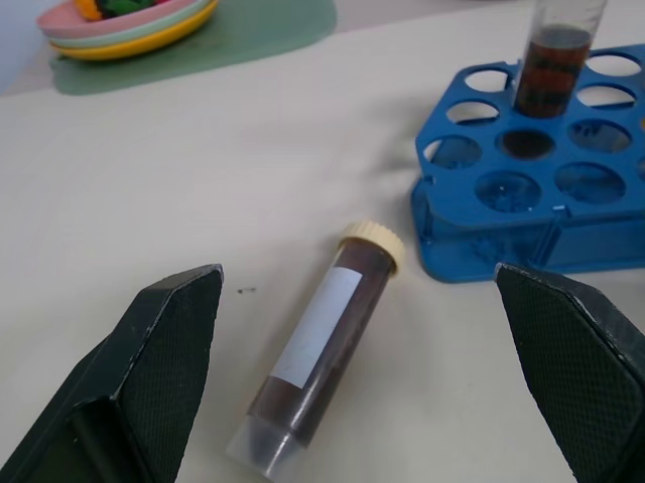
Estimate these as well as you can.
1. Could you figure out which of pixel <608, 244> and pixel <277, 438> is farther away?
When pixel <608, 244> and pixel <277, 438> are compared by camera distance, the farther is pixel <608, 244>.
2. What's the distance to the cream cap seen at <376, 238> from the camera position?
The range from the camera to the cream cap seen at <376, 238> is 18.8 centimeters.
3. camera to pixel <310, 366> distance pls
By my estimate, pixel <310, 366> is 15.7 centimeters from the camera.
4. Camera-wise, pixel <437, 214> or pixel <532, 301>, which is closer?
In this photo, of pixel <437, 214> and pixel <532, 301>, the one closer to the camera is pixel <532, 301>.
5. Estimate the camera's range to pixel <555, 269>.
Pixel <555, 269> lies at roughly 19.5 centimeters from the camera.
